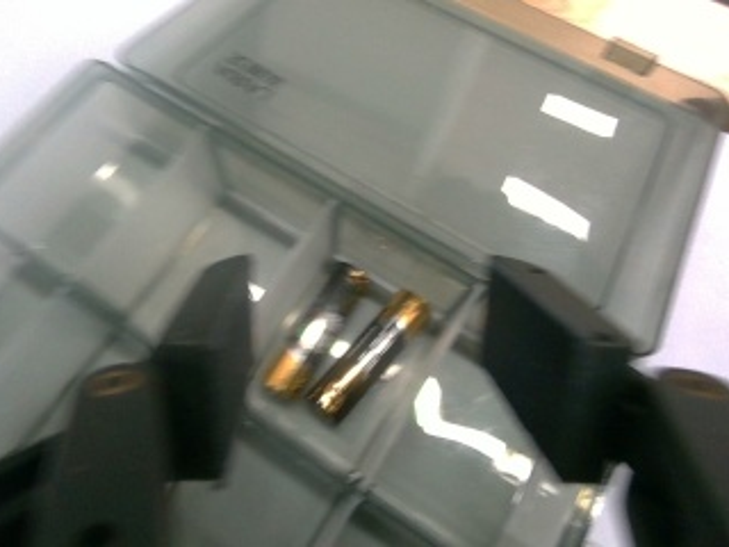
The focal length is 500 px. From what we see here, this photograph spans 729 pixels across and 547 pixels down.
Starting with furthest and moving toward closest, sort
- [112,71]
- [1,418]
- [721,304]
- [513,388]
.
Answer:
[721,304] > [112,71] > [1,418] > [513,388]

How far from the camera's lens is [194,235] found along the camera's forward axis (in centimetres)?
18.0

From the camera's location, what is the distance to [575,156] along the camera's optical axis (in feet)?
0.664

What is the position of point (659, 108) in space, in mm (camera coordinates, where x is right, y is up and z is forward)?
(120, 68, 213)

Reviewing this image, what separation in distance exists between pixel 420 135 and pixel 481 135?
0.025 metres

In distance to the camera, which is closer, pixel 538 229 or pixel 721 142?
pixel 538 229

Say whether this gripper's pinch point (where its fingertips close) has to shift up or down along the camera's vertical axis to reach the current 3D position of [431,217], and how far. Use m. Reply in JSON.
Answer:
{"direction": "up", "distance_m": 0.027}

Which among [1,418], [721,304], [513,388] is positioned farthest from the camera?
[721,304]

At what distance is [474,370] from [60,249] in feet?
0.513

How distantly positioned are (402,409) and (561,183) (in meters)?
0.107

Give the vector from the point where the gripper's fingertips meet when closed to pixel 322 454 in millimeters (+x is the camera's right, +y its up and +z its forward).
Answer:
(-13, -51, 45)

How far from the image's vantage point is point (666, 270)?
18.7 cm

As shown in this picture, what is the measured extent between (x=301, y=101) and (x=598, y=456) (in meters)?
0.168

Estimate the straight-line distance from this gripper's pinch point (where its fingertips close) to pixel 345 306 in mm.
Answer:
55

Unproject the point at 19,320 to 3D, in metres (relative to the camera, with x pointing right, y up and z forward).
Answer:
(-0.123, -0.017, 0.165)

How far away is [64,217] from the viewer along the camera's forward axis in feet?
0.590

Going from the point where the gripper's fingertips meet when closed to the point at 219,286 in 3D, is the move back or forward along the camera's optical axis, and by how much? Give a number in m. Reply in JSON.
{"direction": "back", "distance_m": 0.027}

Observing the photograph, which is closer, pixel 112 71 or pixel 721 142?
pixel 112 71

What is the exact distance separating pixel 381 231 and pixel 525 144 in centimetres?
8.5

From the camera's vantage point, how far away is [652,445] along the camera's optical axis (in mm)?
65

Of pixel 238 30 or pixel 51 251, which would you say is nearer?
pixel 51 251

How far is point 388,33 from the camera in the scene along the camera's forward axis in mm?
217

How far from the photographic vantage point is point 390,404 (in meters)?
0.165

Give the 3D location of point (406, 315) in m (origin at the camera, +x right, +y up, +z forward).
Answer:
(0.014, -0.014, 0.167)

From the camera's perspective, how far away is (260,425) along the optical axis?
15.9 centimetres

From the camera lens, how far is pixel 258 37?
208 mm

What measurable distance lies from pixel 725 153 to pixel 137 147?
236mm
